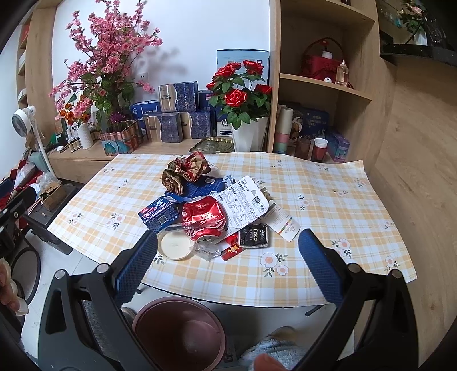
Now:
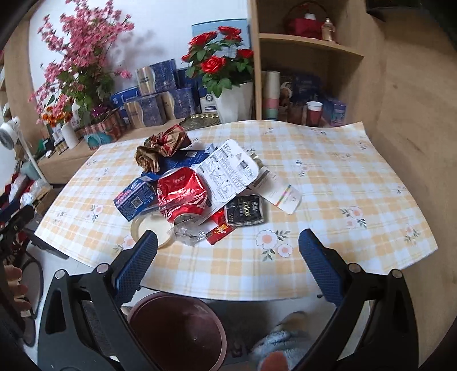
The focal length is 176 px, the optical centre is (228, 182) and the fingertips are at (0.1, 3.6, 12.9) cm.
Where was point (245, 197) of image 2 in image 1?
[255, 225]
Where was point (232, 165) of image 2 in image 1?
[248, 198]
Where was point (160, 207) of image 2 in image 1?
[184, 226]
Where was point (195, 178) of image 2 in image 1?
[216, 206]
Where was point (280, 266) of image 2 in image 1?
[278, 282]
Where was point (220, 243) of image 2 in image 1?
[231, 260]
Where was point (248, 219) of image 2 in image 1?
[255, 243]
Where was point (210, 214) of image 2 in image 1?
[226, 236]
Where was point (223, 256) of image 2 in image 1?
[233, 271]
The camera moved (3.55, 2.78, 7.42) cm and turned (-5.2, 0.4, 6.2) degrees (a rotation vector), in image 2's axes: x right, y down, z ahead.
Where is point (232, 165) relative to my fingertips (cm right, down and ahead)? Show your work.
In image 1: (248, 198)
Lens distortion: small
With the camera's turn undone = (248, 198) rotated by (5.2, -0.4, -6.2) degrees = (247, 180)
Parallax in x = 247 − 232 = 15 px
Pixels from centre = 247 − 228 = 19 px
Depth = (focal length × move right − pixels from centre × move ahead) / parallax = (176 × 3.55 − 19 × 7.42) / 15 = (624.8 − 140.98) / 15 = 483.82 / 15 = 32.3 cm
Right of the camera = (x − centre x) × depth / focal length = (232 − 228) × 32.3 / 176 = 0.7 cm
Down from the camera = (y − centre y) × depth / focal length = (165 − 182) × 32.3 / 176 = -3.1 cm
Offset = (right, down, depth) − fingertips = (0.7, -3.1, 32.3) − (0.1, 3.6, 12.9) = (0.6, -6.7, 19.4) cm
If I closed now, would that point be between the fingertips? no
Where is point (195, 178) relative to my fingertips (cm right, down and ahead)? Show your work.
In image 1: (216, 206)
Lens distortion: small
With the camera's turn undone = (216, 206) rotated by (5.2, -0.4, -6.2) degrees = (217, 191)
Parallax in x = 217 − 195 = 22 px
Pixels from centre = 217 − 228 = -11 px
Depth = (focal length × move right − pixels from centre × move ahead) / parallax = (176 × 3.55 − (-11) × 7.42) / 22 = (624.8 − (-81.62)) / 22 = 706.42 / 22 = 32.1 cm
Right of the camera ≈ -6.2 cm
Down from the camera ≈ -0.9 cm
Offset = (right, down, depth) − fingertips = (-6.2, -0.9, 32.1) − (0.1, 3.6, 12.9) = (-6.3, -4.5, 19.2) cm
If I closed now, would that point be between the fingertips? no
